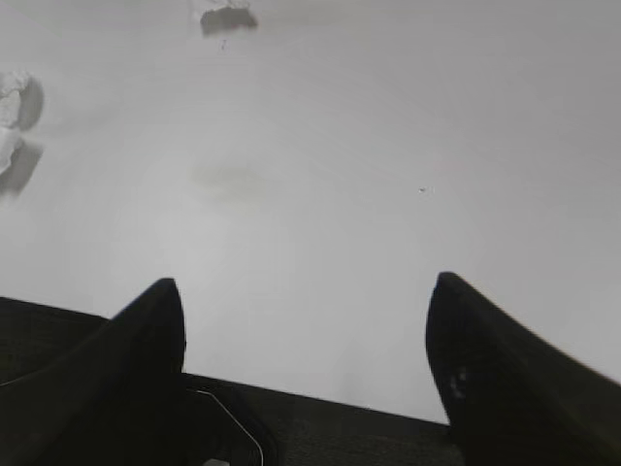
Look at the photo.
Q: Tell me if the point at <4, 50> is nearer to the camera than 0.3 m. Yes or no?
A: no
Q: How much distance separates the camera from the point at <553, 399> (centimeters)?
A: 6.9 cm
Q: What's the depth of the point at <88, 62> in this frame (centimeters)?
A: 37.2 cm
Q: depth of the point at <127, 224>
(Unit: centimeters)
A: 33.4 cm
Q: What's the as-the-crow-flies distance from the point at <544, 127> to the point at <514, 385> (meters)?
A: 0.329 m
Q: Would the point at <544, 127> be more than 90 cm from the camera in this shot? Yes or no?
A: no
